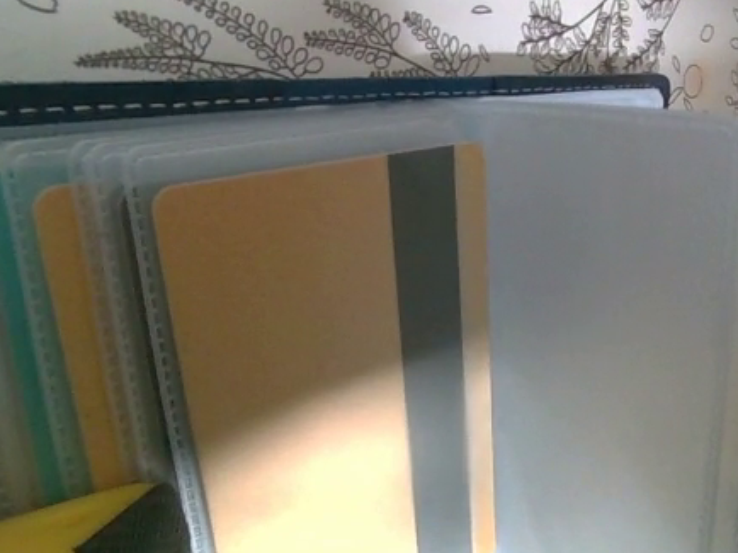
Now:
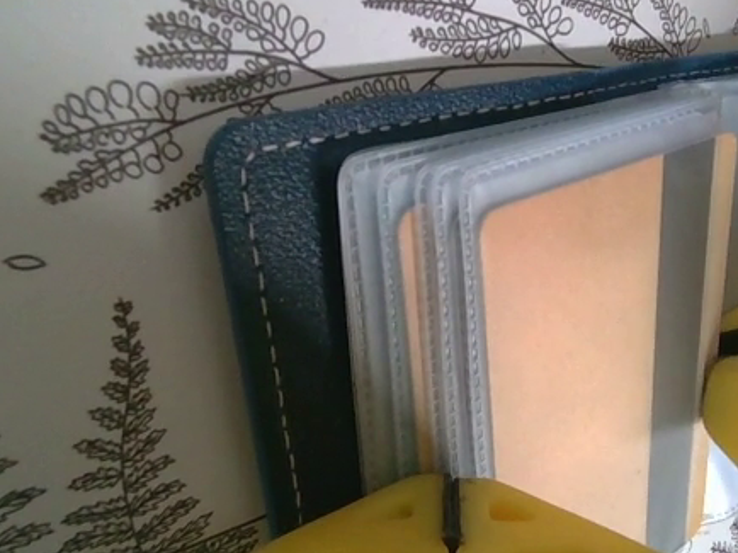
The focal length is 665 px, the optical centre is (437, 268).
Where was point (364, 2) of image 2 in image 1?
[77, 63]
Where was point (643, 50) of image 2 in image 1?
[408, 78]
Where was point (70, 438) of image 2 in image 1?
out of view
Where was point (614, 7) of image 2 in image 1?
[370, 43]
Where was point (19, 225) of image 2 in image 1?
out of view
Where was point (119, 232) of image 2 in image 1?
out of view
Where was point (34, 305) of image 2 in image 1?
out of view
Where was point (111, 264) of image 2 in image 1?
out of view
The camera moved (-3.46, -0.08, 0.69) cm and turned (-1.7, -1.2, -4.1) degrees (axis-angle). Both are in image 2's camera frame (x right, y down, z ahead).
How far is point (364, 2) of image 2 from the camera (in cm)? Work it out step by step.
Same point in image 1: (77, 63)
Lens distortion: small
Without the rotation = (77, 63) rotated by (1.7, 1.2, 4.1) degrees = (107, 19)
Shift in x = 107 − 364 = -257 px
Pixels from centre = 107 − 437 = -330 px
Depth = (focal length × move right − pixels from centre × move ahead) / shift = (665 × (-3.46) − (-330) × 0.69) / (-257) = (-2300.9 − (-227.7)) / (-257) = -2073.2 / (-257) = 8.1 cm
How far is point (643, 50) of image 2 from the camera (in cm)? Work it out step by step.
Same point in image 1: (408, 78)
Lens distortion: small
Without the rotation = (408, 78) rotated by (1.7, 1.2, 4.1) degrees = (436, 55)
Shift in x = 436 − 643 = -207 px
Pixels from centre = 436 − 437 = -1 px
Depth = (focal length × move right − pixels from centre × move ahead) / shift = (665 × (-3.46) − (-1) × 0.69) / (-207) = (-2300.9 − (-0.69)) / (-207) = -2300.21 / (-207) = 11.1 cm
